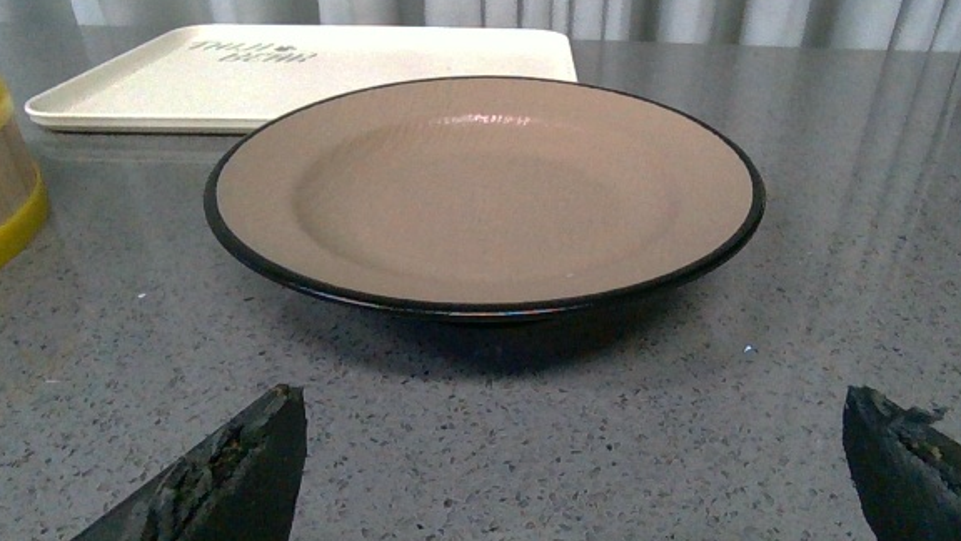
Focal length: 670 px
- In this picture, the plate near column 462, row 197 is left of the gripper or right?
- left
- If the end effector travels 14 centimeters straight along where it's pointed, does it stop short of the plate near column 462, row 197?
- yes
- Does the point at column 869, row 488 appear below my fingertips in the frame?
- yes
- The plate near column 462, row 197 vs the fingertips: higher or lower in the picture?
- higher
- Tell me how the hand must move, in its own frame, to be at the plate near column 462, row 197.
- left: 2.9 centimeters / down: 6.6 centimeters / forward: 21.6 centimeters
